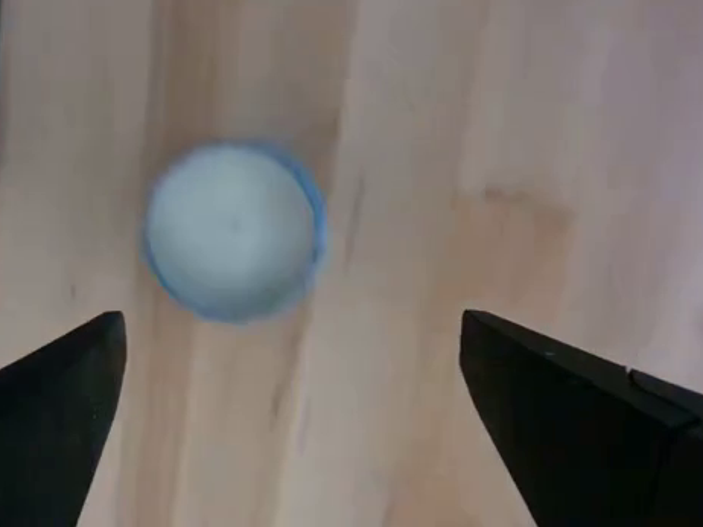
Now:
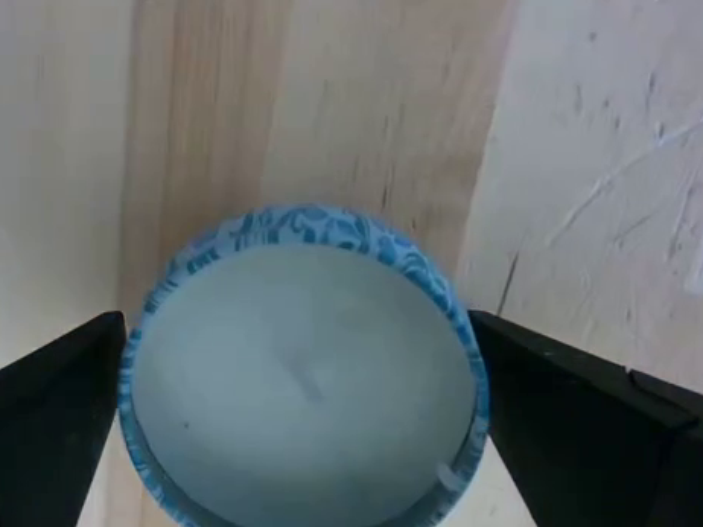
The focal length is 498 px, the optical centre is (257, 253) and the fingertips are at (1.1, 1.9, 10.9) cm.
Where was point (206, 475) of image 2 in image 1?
[187, 278]
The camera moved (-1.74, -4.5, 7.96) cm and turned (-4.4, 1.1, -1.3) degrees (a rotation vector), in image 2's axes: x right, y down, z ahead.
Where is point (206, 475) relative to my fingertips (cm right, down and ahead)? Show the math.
Match in image 1: (187, 278)
Lens distortion: small
Without the rotation = (187, 278) rotated by (4.4, -1.1, 1.3) degrees = (177, 238)
Disparity in y = 238 - 475 = -237 px
Pixels from centre = 238 - 253 = -15 px
Depth = (focal length · move down - pixels from centre · move ahead) / disparity = (498 · (-4.5) - (-15) · 7.96) / (-237) = (-2241 - (-119.4)) / (-237) = -2121.6 / (-237) = 9.0 cm
Right of the camera = (x - centre x) · depth / focal length = (206 - 257) · 9.0 / 498 = -0.9 cm
Down from the camera = (y - centre y) · depth / focal length = (475 - 253) · 9.0 / 498 = 4.0 cm
From the fingertips = (right, down, depth) - fingertips = (-0.9, 4.0, 9.0) - (1.1, 1.9, 10.9) = (-2.0, 2.1, -1.9) cm
Would closing now pinch that exact spot? maybe
